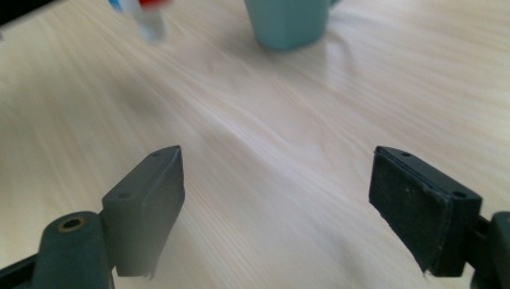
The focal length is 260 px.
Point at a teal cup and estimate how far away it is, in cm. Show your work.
Location: (289, 21)
Endpoints: (251, 25), (325, 25)
Size in pixels = 325 - 251 = 74 px
True size ~ 6.7 cm
Distance = focal length * true size / size in pixels = 260 * 6.7 / 74 = 23.5 cm
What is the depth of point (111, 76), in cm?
27.7
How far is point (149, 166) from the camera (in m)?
0.083
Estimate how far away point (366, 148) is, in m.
0.175
